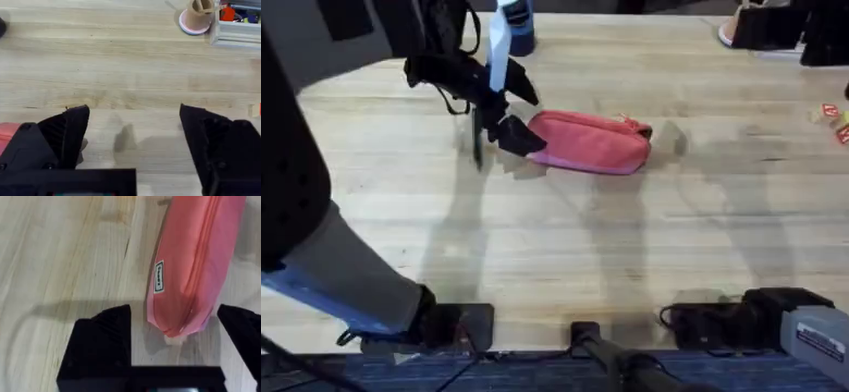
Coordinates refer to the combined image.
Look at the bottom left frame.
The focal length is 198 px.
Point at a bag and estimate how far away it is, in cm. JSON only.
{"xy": [196, 261], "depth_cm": 18.7}
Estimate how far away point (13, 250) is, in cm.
26.4
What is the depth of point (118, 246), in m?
0.277
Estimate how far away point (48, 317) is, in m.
0.253
